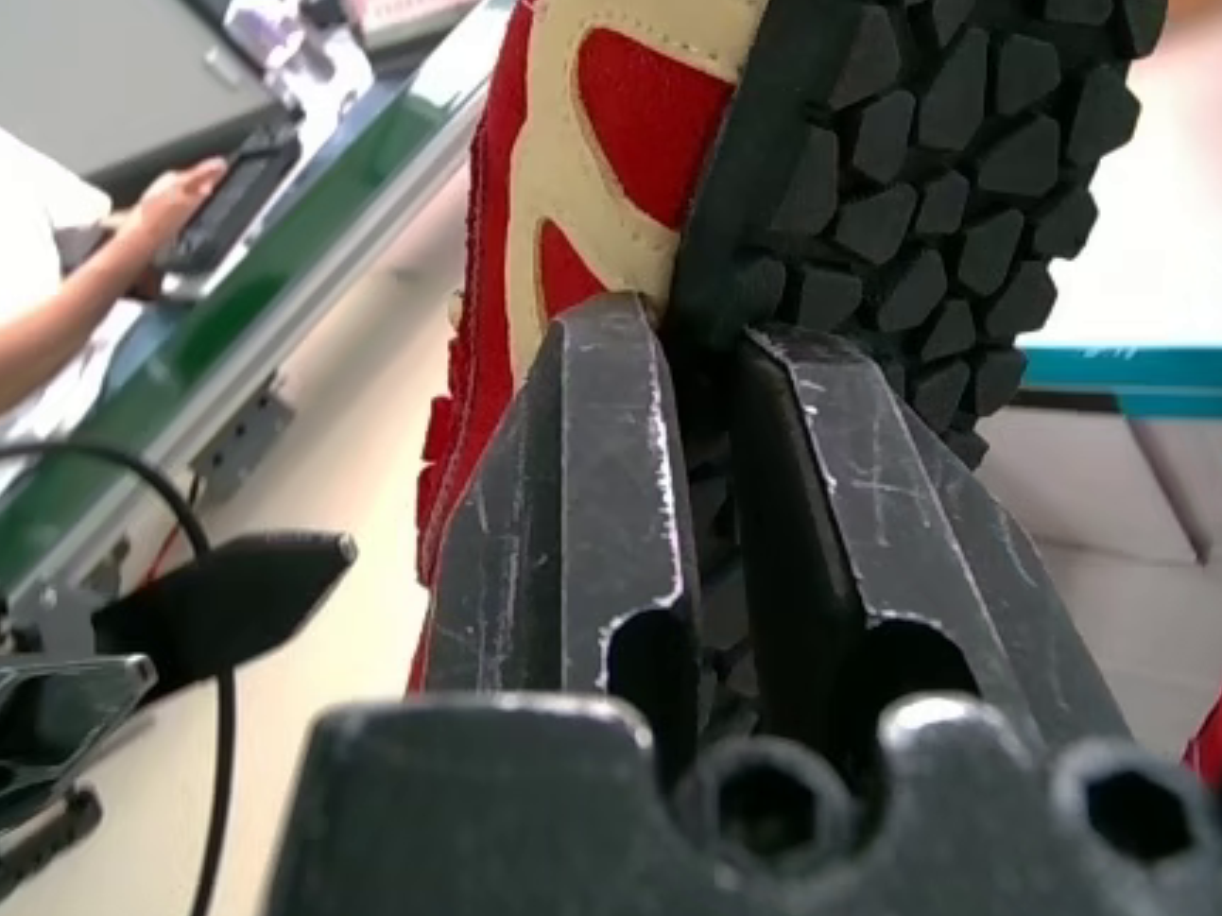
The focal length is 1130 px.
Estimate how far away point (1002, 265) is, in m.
0.121
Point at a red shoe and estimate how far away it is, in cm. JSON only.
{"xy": [834, 12], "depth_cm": 9.3}
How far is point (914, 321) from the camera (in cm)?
11.6
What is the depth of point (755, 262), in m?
0.097
